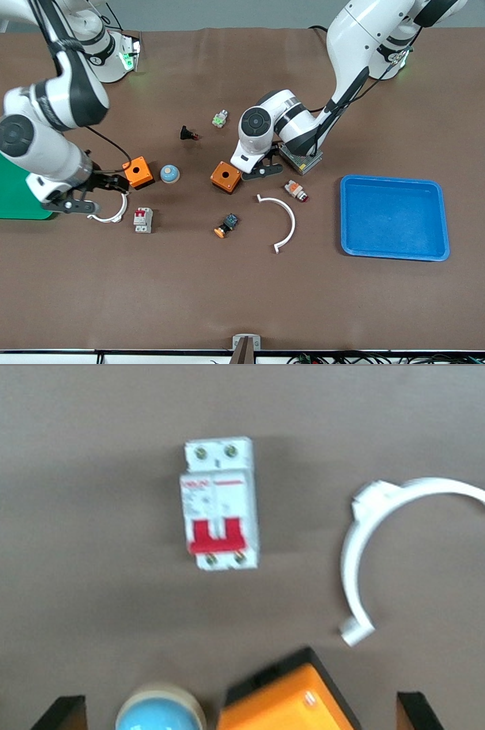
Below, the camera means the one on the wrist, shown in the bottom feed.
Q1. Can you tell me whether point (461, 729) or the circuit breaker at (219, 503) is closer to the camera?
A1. The circuit breaker at (219, 503).

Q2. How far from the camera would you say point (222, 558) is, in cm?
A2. 32.4 cm.

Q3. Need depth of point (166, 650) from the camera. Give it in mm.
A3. 387 mm.

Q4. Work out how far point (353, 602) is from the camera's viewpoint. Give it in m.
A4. 0.346 m.

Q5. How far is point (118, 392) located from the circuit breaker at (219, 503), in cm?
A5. 11.5 cm.

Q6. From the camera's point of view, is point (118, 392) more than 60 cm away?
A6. No.

